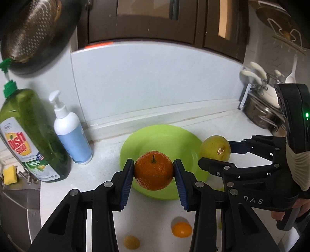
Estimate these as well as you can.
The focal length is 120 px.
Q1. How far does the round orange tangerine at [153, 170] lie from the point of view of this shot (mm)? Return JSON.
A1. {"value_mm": 100}

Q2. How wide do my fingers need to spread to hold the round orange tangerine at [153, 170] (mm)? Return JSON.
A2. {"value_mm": 37}

